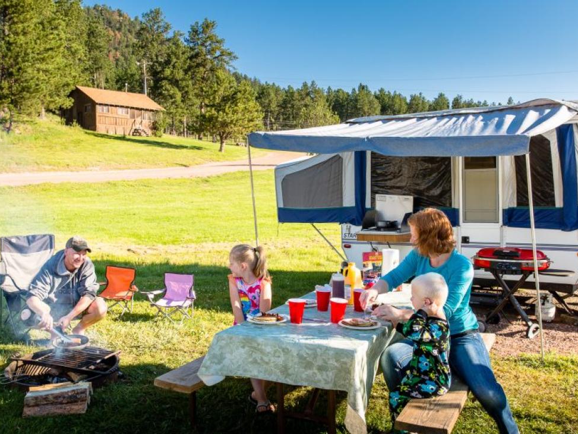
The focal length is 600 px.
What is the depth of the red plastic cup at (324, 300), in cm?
321.9
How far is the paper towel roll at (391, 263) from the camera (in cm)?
370.9
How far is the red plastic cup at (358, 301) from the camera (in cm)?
320.3
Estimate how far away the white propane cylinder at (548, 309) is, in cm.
562.5
